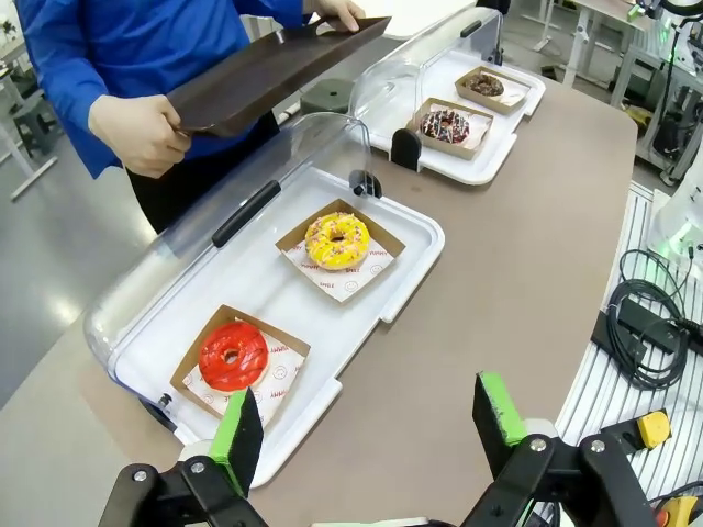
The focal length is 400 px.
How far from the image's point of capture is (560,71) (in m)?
2.658

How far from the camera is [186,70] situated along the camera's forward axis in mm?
583

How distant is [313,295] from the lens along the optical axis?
1.805 ft

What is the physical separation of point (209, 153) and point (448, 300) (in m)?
0.502

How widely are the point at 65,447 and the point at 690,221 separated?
2.150 meters

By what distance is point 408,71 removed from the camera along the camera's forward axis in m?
0.590

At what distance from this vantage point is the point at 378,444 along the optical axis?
1.436 feet

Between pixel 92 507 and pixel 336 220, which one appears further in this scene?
pixel 92 507

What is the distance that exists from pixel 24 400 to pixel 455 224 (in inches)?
75.79

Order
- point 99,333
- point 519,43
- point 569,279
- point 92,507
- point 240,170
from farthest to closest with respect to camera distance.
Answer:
1. point 519,43
2. point 92,507
3. point 569,279
4. point 240,170
5. point 99,333

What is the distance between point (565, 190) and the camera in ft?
2.124

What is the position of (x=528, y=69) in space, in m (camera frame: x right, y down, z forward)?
(1.413, -1.580, 2.665)

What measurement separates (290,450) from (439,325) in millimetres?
251

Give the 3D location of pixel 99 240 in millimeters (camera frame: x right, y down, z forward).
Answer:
(-1383, -153, 1885)

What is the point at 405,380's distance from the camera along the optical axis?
0.480 m

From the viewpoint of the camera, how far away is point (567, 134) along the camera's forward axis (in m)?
0.739

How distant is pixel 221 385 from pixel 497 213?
49.2 cm

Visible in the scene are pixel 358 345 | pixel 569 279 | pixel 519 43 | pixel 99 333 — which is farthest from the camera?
pixel 519 43

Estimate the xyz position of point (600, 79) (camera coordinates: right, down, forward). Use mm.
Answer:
(2006, -1522, 2497)

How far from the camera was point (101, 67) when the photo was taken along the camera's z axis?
1.612ft

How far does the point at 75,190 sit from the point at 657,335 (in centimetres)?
294.5

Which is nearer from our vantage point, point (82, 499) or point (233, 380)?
point (233, 380)

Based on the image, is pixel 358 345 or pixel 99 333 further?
pixel 358 345
